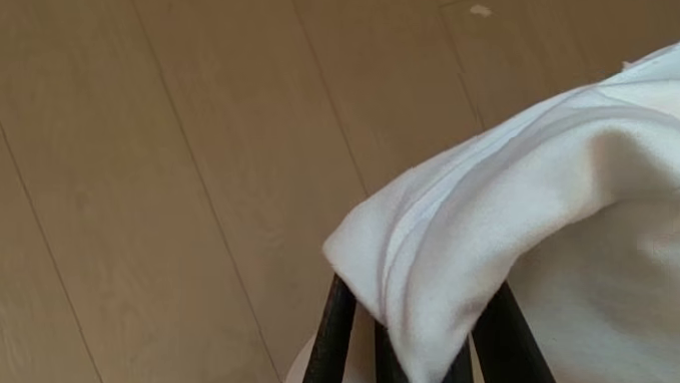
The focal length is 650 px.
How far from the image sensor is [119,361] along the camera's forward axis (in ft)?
2.572

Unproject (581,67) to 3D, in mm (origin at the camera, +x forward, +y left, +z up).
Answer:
(983, -360, 183)

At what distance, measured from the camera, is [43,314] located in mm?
776

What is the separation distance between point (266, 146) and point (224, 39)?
0.489 ft

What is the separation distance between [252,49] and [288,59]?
1.91 inches

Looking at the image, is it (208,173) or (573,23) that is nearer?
(208,173)

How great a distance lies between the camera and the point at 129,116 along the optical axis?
83.2 centimetres

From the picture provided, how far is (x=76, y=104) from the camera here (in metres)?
0.820

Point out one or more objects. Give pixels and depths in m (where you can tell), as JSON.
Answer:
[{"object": "wooden floor", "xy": [9, 233], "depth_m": 0.783}, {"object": "duvet", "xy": [469, 212]}]

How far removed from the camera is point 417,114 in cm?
90.9

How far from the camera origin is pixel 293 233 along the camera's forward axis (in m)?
0.850

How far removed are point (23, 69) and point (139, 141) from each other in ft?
0.529

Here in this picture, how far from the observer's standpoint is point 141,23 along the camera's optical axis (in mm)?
851

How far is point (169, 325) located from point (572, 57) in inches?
27.06

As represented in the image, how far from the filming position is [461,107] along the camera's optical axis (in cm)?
92.6

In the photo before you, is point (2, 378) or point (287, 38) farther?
point (287, 38)

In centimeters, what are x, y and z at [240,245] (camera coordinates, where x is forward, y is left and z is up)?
(83.4, 12.6, -7.0)
